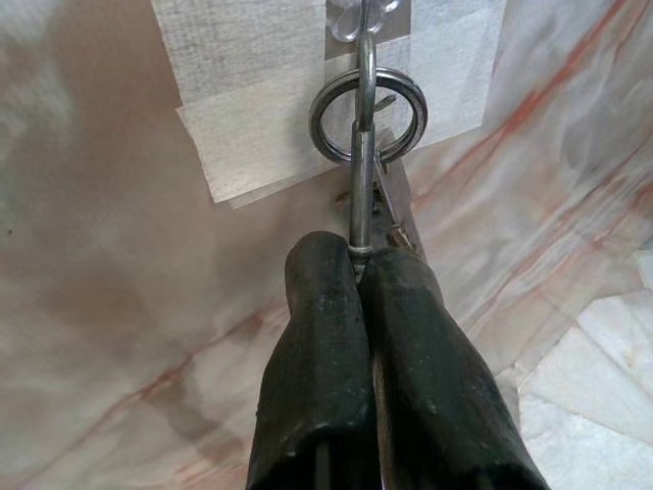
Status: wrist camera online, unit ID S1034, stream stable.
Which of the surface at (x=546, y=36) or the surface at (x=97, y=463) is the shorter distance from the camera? the surface at (x=546, y=36)
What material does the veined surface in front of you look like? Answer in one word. Marble
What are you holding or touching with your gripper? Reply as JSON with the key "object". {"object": "metal clasp with a ring"}
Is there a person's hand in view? No, there is no person's hand in view.
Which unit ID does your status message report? Unit ID S1034
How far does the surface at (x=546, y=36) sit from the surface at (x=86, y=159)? about 14.0cm
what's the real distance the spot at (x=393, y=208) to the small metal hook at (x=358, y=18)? about 5.3cm
